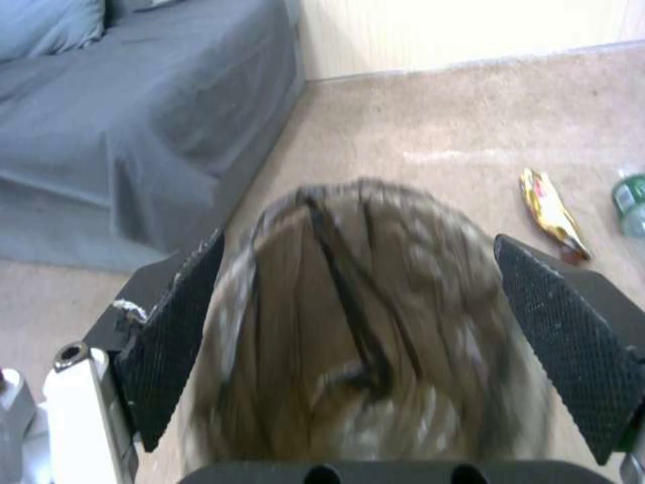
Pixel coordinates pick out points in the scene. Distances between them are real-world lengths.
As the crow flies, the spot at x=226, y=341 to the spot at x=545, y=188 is sixty-three centimetres.
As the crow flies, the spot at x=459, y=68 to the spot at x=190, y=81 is eighty-four centimetres.
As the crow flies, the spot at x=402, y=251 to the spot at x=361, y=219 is five centimetres.
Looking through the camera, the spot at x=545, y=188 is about sixty-two centimetres away.
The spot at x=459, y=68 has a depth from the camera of one hundred six centimetres.
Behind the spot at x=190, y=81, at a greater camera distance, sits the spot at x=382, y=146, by twenty-six centimetres.
